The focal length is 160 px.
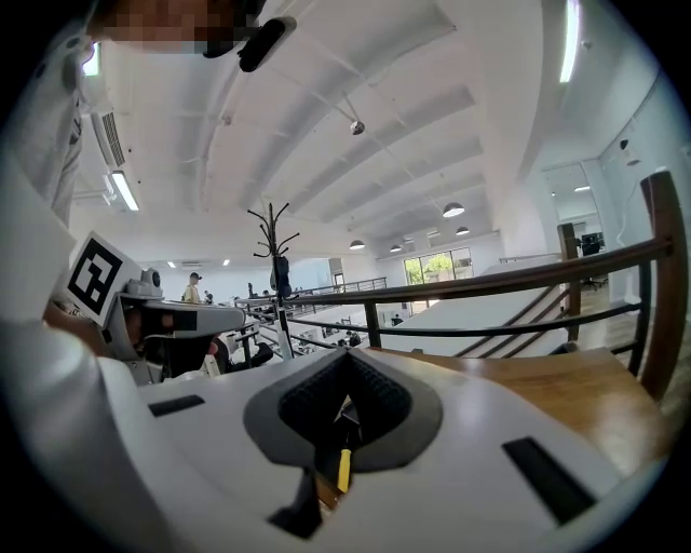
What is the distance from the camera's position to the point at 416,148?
2.95 metres

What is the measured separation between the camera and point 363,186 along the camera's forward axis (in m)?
4.39

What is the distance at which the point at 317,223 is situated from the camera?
5.77 metres

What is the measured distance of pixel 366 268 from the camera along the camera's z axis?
20.785ft

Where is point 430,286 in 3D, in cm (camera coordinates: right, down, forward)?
(36.6, 6.1, 67.6)

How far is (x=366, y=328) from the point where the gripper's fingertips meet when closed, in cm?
94.6

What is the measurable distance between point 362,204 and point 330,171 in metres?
1.63

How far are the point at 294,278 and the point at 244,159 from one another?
4146 mm

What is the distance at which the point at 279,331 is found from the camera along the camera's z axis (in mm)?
997

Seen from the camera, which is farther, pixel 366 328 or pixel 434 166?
pixel 434 166

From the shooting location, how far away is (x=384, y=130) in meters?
2.51

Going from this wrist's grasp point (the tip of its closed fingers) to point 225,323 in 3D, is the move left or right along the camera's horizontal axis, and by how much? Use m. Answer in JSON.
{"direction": "left", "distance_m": 0.116}

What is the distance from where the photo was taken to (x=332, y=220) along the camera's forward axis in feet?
18.82

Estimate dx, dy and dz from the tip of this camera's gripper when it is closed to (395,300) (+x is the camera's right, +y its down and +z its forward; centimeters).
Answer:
(25.5, 8.9, 70.5)

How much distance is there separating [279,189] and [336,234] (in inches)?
104.13

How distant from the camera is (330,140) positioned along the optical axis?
2.71 m

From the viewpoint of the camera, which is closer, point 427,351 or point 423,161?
point 427,351

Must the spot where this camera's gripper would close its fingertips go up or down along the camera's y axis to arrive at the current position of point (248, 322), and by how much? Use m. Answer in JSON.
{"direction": "down", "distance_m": 0.611}

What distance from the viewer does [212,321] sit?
130mm

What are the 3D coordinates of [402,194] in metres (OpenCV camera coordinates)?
(1.714, -2.437, 4.682)

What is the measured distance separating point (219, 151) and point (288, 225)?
3.14 metres

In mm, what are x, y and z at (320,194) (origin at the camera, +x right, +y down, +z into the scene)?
(-797, -2305, 4526)

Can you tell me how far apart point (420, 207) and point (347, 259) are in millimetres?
3271

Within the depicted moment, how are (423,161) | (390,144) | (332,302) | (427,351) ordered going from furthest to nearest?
(423,161) → (390,144) → (427,351) → (332,302)

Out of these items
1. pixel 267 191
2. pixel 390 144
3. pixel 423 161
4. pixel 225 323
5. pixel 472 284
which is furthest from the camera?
pixel 267 191

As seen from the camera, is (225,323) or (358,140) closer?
(225,323)

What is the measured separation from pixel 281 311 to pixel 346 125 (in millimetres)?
3241
